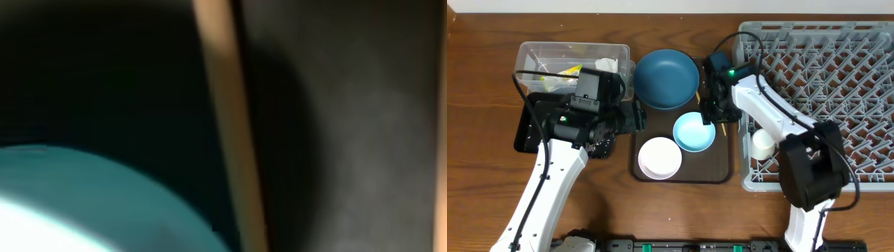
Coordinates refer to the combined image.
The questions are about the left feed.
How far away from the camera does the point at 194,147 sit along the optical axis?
5.01 inches

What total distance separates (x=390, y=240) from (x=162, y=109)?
5.9 centimetres

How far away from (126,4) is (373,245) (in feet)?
0.249

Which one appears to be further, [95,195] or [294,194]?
[294,194]

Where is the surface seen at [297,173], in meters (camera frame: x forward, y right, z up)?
(0.124, 0.017, -0.011)

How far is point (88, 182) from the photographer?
104mm

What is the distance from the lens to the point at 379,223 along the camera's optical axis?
124 mm

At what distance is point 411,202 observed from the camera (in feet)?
0.394

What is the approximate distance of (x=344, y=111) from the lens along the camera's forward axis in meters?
0.117

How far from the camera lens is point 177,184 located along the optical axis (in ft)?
0.430

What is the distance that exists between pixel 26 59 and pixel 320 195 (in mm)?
72

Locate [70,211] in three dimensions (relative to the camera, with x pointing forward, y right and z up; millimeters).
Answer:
(87, -24, -13)

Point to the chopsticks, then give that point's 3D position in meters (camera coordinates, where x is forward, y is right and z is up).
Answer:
(225,78), at (0.118, 0.001, 0.010)

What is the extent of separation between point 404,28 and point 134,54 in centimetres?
5.6

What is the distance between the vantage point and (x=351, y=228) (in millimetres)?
126

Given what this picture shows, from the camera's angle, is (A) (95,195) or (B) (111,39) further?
(B) (111,39)

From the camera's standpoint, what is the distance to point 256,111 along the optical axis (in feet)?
0.397
